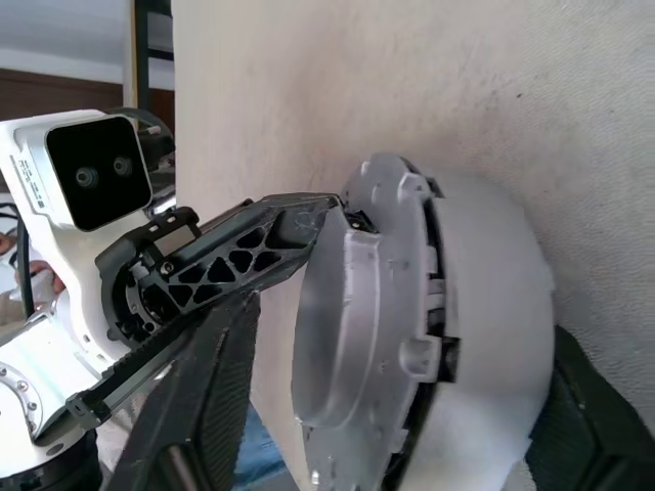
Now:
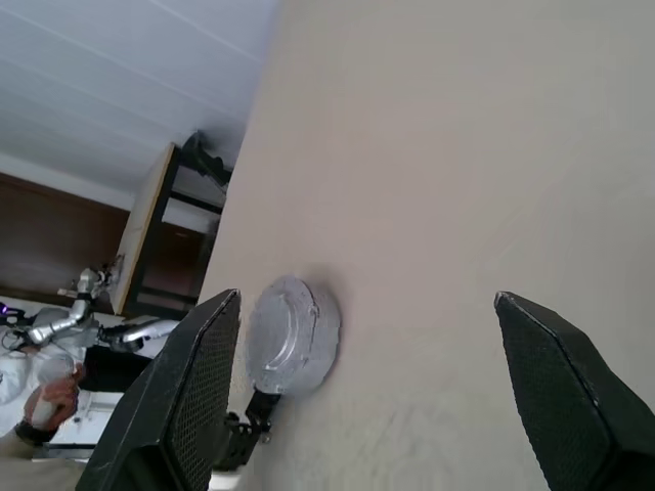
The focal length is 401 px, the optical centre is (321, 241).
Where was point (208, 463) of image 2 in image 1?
on the gripper
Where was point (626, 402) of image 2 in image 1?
on the gripper
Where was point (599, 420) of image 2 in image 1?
on the gripper
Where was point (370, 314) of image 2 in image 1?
[287, 71]
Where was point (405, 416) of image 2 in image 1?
[322, 166]
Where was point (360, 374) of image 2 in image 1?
[286, 142]
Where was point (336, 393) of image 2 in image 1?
[271, 171]
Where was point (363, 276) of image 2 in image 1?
[278, 31]
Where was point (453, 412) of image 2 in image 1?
[355, 138]
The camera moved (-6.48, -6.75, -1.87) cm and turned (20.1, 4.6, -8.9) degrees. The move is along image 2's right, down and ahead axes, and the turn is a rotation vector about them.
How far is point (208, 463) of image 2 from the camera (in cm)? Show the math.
In image 1: it moves with the camera, so can't triangulate
Depth by eye ≈ 7.5 cm
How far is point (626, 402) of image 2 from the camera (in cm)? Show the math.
In image 1: it moves with the camera, so can't triangulate
Depth by eye ≈ 6.6 cm
